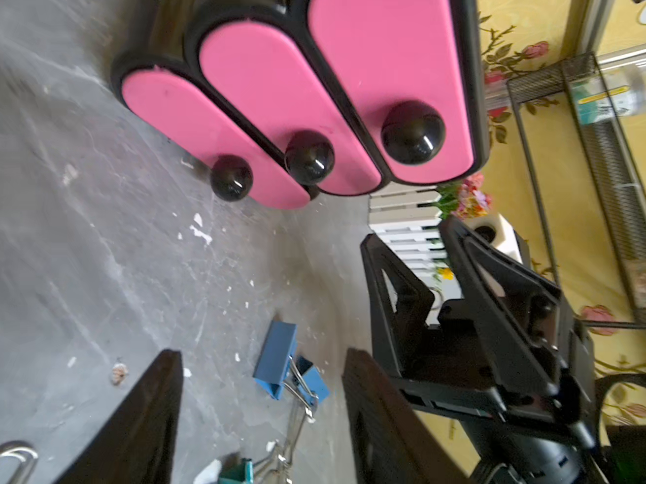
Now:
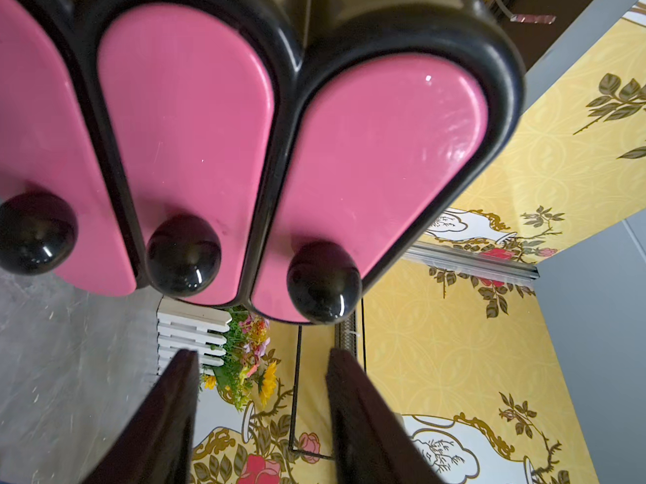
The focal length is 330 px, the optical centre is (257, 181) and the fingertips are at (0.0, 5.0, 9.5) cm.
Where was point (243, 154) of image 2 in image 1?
[301, 81]
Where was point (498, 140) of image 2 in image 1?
out of view
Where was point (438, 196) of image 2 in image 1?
[455, 24]
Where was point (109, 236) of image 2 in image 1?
[271, 167]
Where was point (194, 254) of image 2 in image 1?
[312, 153]
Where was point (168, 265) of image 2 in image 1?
[300, 166]
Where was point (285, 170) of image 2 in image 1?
[332, 74]
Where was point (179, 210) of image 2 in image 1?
[294, 132]
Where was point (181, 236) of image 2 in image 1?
[302, 145]
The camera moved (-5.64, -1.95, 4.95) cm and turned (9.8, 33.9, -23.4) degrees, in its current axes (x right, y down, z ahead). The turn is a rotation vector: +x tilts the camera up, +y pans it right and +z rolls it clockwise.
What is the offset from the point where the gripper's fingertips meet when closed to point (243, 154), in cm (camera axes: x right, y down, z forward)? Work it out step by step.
In image 1: (301, 81)
Lens distortion: small
With the camera's turn undone = (301, 81) rotated by (-9.8, -33.9, 23.4) degrees = (130, 120)
Shift in x = 130 - 243 = -113 px
Pixels from centre = 130 - 257 = -127 px
Depth = (focal length * move right - pixels from centre * move ahead) / shift = (330 * (-5.64) - (-127) * 4.95) / (-113) = (-1861.2 - (-628.65)) / (-113) = -1232.55 / (-113) = 10.9 cm
Right of the camera = (x - centre x) * depth / focal length = (243 - 257) * 10.9 / 330 = -0.5 cm
Down from the camera = (y - centre y) * depth / focal length = (154 - 181) * 10.9 / 330 = -0.9 cm
From the fingertips = (right, down, depth) - fingertips = (-0.5, -0.9, 10.9) - (0.0, 5.0, 9.5) = (-0.5, -5.9, 1.4) cm
If I closed now, would that point be between the fingertips? no
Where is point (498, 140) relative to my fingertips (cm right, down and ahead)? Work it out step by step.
In image 1: out of view, so can't triangulate
Depth by eye: about 8.9 cm
Right of the camera = (x - centre x) * depth / focal length = (498 - 257) * 8.9 / 330 = 6.5 cm
Down from the camera = (y - centre y) * depth / focal length = (140 - 181) * 8.9 / 330 = -1.1 cm
From the fingertips = (right, down, depth) - fingertips = (6.5, -1.1, 8.9) - (0.0, 5.0, 9.5) = (6.5, -6.1, -0.6) cm
If I closed now, would that point be between the fingertips? no
